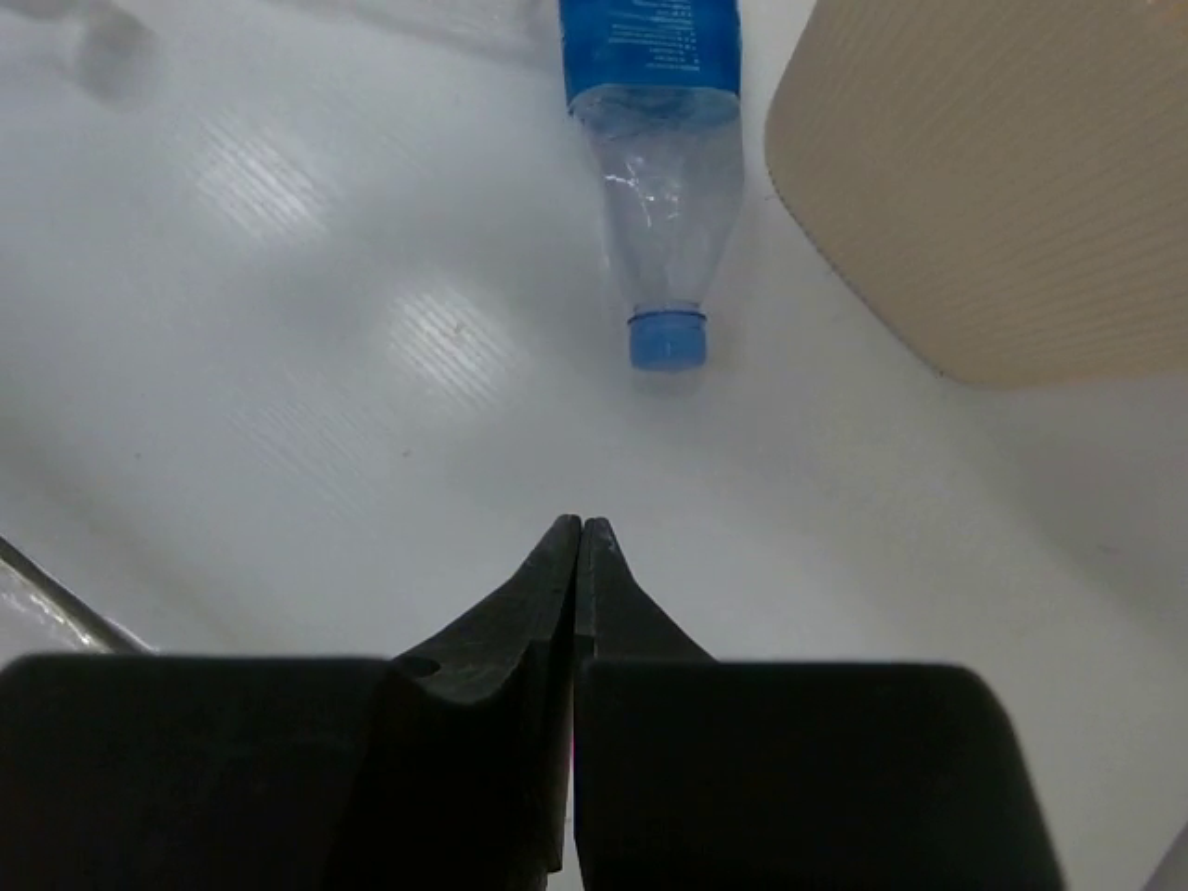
Operator: Does the blue cap at 665,338 have a width smaller than 17 mm? True or false?
Robot: False.
Operator: Horizontal direction for moving the blue cap at 665,338 to the beige bin at 979,156? (left/right)
Robot: Right.
Operator: To head to the blue cap at 665,338, should the blue-capped bottle move down or up in the image?
Robot: Down.
Operator: Which horizontal direction does the beige bin at 979,156 take toward the blue-capped bottle in this image, right or left?
Robot: Left.
